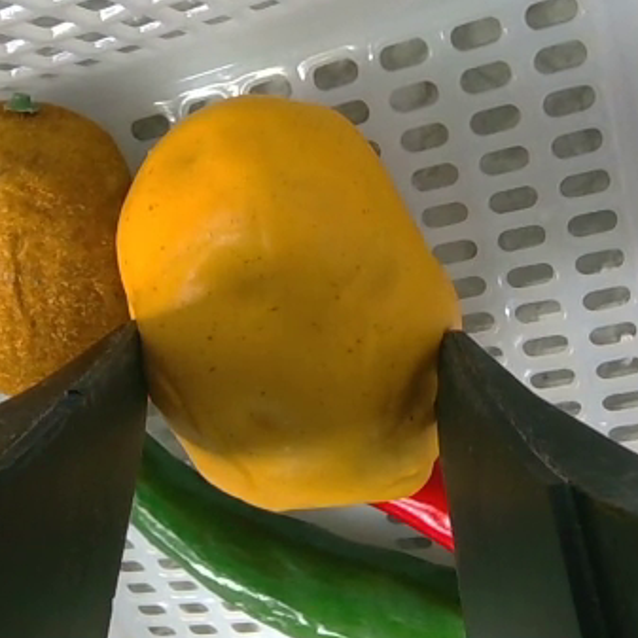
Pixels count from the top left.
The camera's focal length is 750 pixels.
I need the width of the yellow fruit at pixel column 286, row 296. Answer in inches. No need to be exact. 2 inches or so.
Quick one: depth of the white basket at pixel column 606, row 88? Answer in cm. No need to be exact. Roughly 16 centimeters.
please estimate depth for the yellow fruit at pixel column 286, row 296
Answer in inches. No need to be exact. About 5 inches.
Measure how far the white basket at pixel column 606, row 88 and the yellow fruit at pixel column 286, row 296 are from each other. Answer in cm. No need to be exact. My estimate is 8 centimeters.
